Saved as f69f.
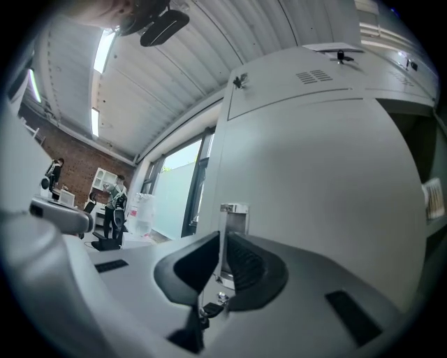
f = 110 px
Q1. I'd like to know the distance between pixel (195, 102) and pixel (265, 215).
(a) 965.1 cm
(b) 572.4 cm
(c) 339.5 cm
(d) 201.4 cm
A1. (d) 201.4 cm

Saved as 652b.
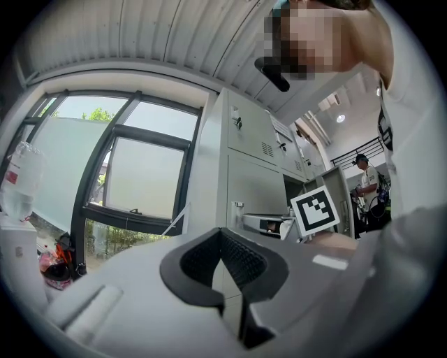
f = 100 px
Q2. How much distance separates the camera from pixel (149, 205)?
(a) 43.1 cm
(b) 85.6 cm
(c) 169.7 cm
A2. (b) 85.6 cm

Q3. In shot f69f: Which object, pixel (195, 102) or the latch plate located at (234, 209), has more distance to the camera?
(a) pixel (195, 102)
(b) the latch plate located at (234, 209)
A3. (a) pixel (195, 102)

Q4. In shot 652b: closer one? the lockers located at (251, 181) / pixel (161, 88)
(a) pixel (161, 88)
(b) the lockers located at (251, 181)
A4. (b) the lockers located at (251, 181)

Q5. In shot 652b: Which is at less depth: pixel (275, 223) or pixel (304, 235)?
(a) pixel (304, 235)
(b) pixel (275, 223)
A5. (a) pixel (304, 235)

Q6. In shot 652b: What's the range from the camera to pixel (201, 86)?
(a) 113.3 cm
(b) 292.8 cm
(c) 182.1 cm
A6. (a) 113.3 cm

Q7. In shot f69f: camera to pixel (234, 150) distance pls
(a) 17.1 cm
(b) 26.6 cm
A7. (a) 17.1 cm

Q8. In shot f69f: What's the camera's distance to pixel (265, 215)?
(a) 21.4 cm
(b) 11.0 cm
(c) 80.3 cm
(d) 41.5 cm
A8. (b) 11.0 cm

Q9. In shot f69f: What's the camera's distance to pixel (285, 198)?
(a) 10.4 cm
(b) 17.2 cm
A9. (a) 10.4 cm

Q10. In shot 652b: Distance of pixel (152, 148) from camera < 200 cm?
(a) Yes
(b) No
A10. (a) Yes

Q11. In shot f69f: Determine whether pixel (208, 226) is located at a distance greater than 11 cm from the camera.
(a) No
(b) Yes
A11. (b) Yes

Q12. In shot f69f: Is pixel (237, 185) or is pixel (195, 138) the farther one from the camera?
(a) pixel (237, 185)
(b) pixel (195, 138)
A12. (b) pixel (195, 138)

